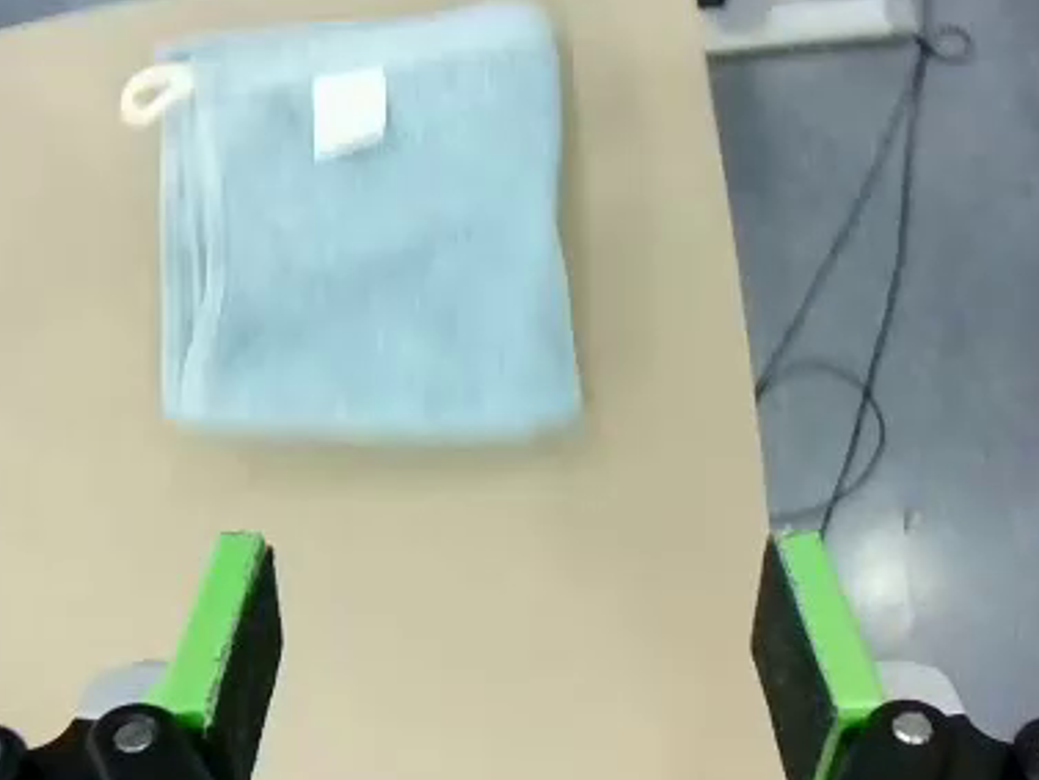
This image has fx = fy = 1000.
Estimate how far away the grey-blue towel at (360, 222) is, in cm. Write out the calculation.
Real size ≈ 17.7 cm
Edge pixels: (347, 23), (375, 441)
Apparent size = sqrt((375 - 347)^2 + (441 - 23)^2) = 419 px
Distance from the camera = focal length * real size / apparent size = 1000 * 17.7 / 419 = 42.2 cm
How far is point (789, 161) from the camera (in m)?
1.302
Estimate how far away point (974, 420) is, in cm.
125.8
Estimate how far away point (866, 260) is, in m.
1.285
